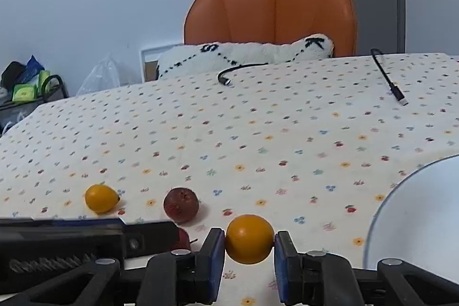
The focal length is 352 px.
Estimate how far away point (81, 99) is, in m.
0.53
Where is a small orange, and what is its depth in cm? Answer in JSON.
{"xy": [248, 239], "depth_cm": 13.0}
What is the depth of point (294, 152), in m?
0.31
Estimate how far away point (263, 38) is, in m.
0.92
